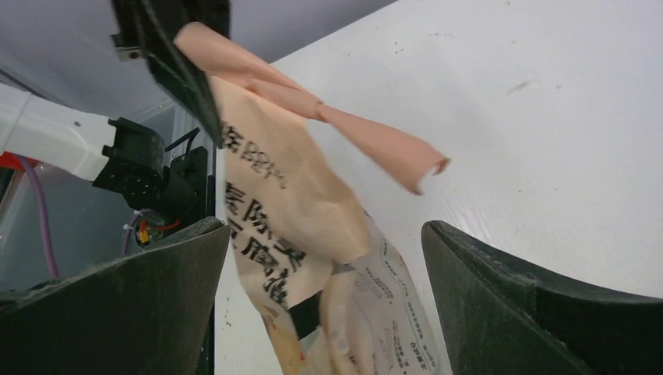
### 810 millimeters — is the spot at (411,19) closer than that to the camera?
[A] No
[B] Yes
[B]

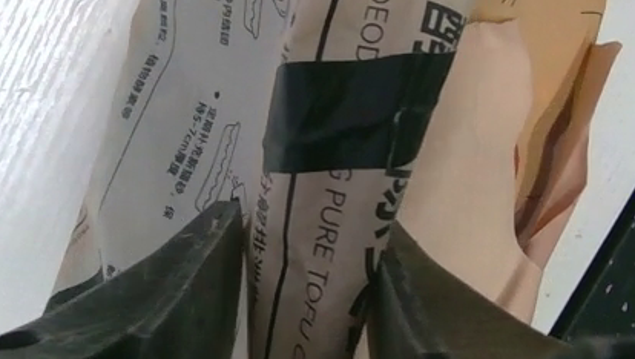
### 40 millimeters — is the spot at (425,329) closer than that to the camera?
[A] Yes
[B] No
[B]

